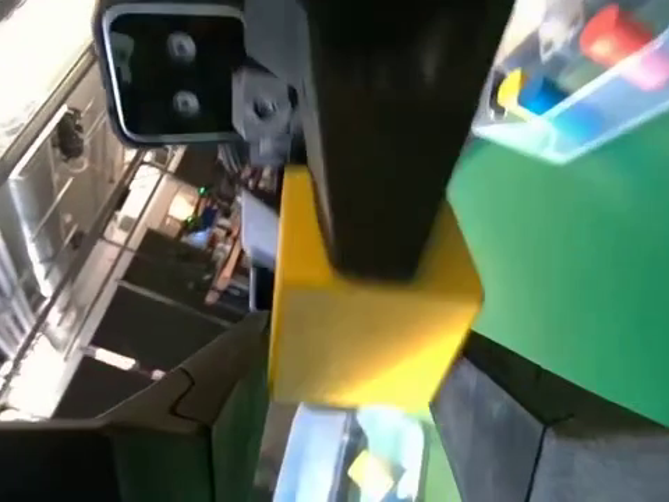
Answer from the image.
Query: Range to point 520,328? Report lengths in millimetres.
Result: About 362 mm.
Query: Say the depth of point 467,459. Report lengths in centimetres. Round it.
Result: It's 8 cm away.
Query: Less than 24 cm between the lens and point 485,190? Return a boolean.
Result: false
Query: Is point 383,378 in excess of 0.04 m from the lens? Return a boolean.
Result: true
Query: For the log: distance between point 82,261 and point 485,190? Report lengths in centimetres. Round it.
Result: Approximately 448 cm.
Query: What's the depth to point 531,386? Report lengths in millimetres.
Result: It's about 71 mm away.
